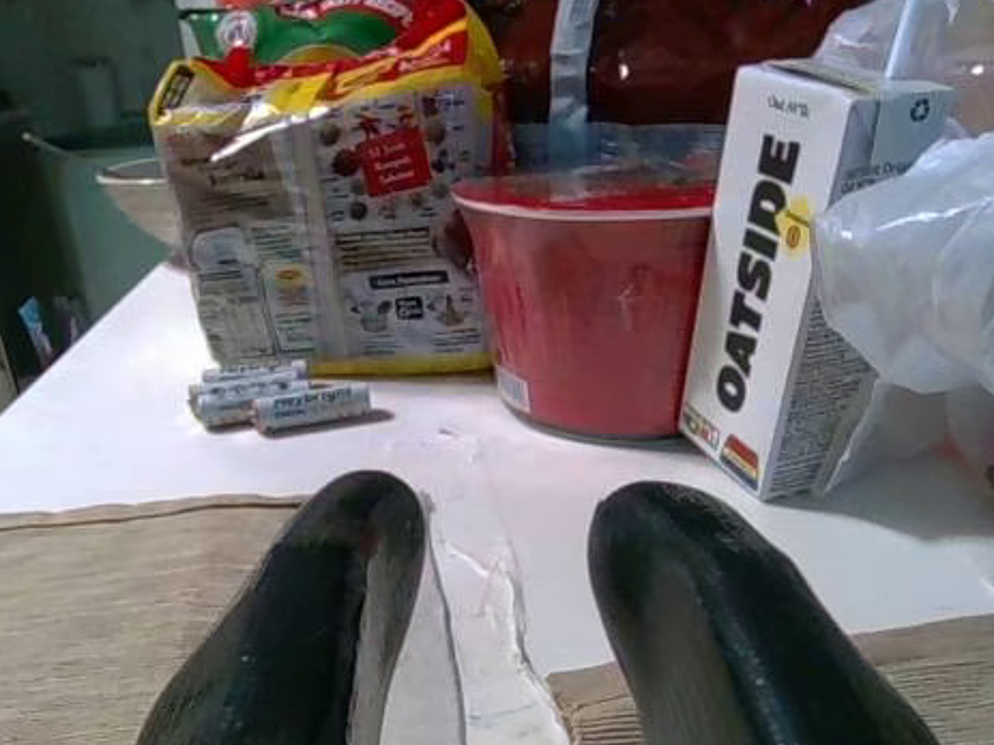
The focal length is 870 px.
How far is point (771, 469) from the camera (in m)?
0.27
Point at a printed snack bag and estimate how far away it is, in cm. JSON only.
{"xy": [312, 174], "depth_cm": 36.6}
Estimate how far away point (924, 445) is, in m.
0.27
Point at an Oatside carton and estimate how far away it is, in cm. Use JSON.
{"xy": [819, 132], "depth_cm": 22.1}
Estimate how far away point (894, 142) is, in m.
0.22
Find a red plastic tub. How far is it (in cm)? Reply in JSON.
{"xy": [589, 256], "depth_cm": 28.6}
